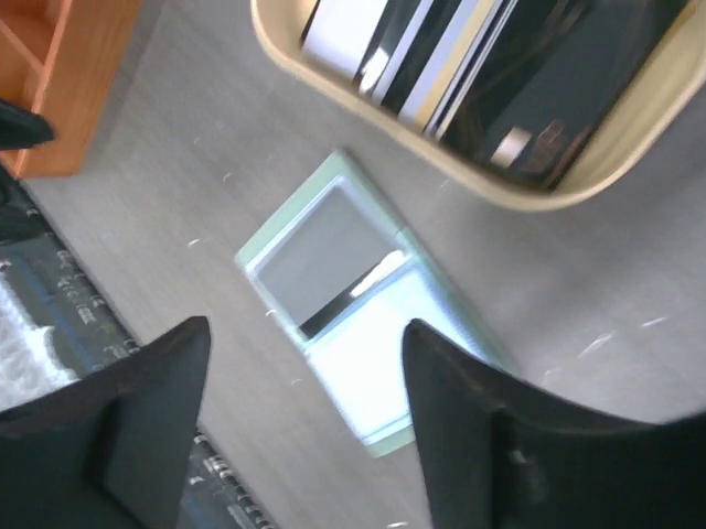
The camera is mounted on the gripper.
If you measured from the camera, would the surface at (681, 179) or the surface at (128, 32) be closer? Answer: the surface at (681, 179)
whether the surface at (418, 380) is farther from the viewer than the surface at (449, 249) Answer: nope
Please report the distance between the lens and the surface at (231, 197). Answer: 316 mm
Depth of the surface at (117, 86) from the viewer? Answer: 342 mm
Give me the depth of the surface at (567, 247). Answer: 233 mm
